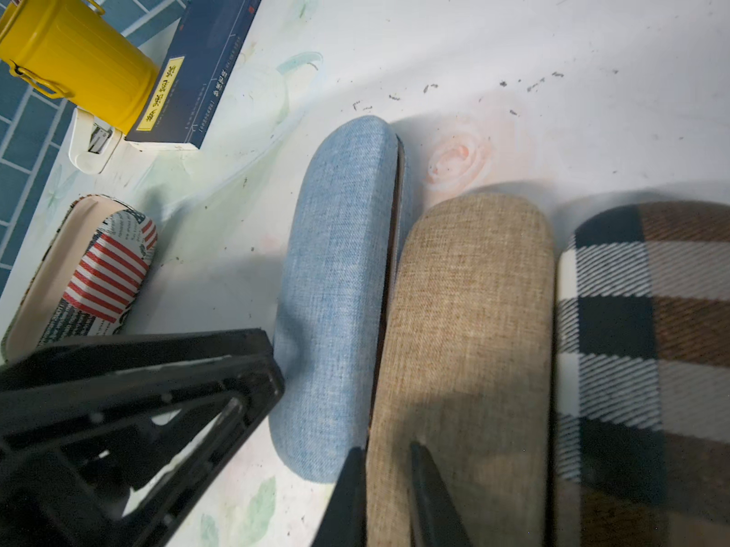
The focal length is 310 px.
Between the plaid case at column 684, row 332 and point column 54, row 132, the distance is 83.1 cm.
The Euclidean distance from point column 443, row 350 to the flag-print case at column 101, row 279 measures 26.3 cm.
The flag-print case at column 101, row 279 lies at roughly 24.2 cm from the camera.
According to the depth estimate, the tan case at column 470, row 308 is 10.5 cm from the camera.
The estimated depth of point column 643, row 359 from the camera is 8.1 cm.
